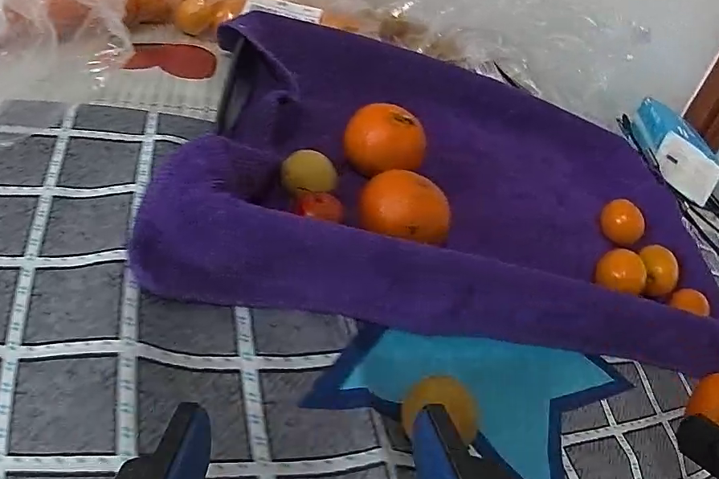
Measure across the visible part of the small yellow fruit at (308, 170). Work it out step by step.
Real size: about 2.4 cm
Opposite edges: (280, 174), (335, 168)
Size in the image = sqrt((335 - 280)^2 + (174 - 168)^2) = 55 px
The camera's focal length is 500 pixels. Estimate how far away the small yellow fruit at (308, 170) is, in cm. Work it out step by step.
Distance = focal length * real size / size in the image = 500 * 2.4 / 55 = 21.8 cm
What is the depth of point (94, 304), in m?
0.160
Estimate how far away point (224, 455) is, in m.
0.145
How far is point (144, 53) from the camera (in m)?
0.295
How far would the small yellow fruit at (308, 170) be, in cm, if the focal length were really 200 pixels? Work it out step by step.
Distance = focal length * real size / size in the image = 200 * 2.4 / 55 = 8.7 cm
